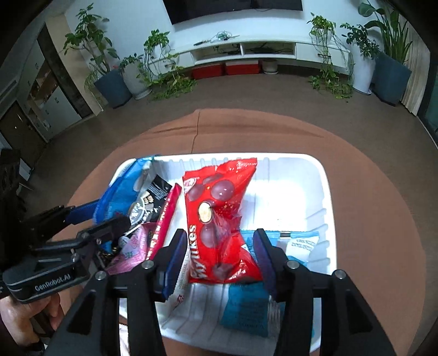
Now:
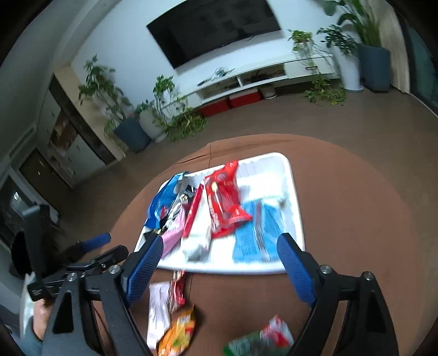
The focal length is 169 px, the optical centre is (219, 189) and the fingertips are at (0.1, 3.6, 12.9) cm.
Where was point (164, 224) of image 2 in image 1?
[118, 244]
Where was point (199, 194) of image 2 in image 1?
[173, 202]
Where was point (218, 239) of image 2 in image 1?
[200, 285]
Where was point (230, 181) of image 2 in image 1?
[234, 199]
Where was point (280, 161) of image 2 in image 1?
[313, 171]
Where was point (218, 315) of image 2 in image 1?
out of view
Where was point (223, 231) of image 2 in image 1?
[210, 281]
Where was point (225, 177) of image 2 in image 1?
[228, 192]
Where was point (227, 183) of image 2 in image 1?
[228, 205]
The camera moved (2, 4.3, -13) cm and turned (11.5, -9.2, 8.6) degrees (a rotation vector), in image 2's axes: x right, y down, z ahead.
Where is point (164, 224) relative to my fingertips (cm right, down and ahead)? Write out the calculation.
Match in image 1: (118, 244)
Lens distortion: too large to triangulate
Depth ≈ 27.5 cm
Right of the camera ≈ -9.5 cm
Down from the camera ≈ 6.1 cm
Offset = (right, down, depth) - fingertips = (-9.5, 6.1, 27.5) - (0.1, 3.6, 12.9) = (-9.6, 2.5, 14.6) cm
Between the fingers? no
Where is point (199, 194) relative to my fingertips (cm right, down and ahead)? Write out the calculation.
Match in image 1: (173, 202)
Lens distortion: small
Corrected for the turn = (173, 202) rotated by (-11.5, 9.2, -8.6) degrees = (205, 241)
Shift in y = 241 - 194 = 47 px
Pixels from centre = 241 - 189 = 52 px
Depth = (focal length · move down - pixels from centre · move ahead) / shift = (169 · 4.3 - 52 · (-13)) / 47 = (726.7 - (-676)) / 47 = 1402.7 / 47 = 29.8 cm
Right of the camera = (x - centre x) · depth / focal length = (199 - 219) · 29.8 / 169 = -3.5 cm
Down from the camera = (y - centre y) · depth / focal length = (194 - 189) · 29.8 / 169 = 0.9 cm
Offset = (right, down, depth) - fingertips = (-3.5, 0.9, 29.8) - (0.1, 3.6, 12.9) = (-3.6, -2.7, 16.9) cm
Between the fingers? no
